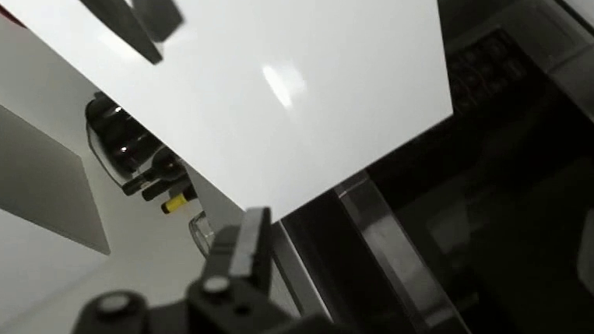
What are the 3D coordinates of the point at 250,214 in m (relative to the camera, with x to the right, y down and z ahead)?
(-0.012, 0.012, 0.149)

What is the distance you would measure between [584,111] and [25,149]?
117.4 centimetres

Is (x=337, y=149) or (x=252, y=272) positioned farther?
(x=337, y=149)

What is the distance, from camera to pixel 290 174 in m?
0.446

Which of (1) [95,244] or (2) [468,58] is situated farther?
(1) [95,244]

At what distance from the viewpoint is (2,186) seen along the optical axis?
1167 millimetres

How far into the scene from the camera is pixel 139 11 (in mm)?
272

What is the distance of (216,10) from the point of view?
0.956 feet

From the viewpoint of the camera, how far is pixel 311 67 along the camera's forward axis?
0.357 m

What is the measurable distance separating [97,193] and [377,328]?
4.018 ft

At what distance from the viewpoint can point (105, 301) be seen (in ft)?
0.347

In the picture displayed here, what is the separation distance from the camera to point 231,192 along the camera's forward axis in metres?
0.432

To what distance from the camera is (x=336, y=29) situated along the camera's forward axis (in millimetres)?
340

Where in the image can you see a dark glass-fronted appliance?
[479,215]

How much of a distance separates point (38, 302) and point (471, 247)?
4.165ft

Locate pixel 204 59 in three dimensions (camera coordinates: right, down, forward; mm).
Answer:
(-51, -59, 314)

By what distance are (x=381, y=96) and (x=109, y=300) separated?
33.2cm

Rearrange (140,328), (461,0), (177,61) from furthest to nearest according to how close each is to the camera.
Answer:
(461,0), (177,61), (140,328)
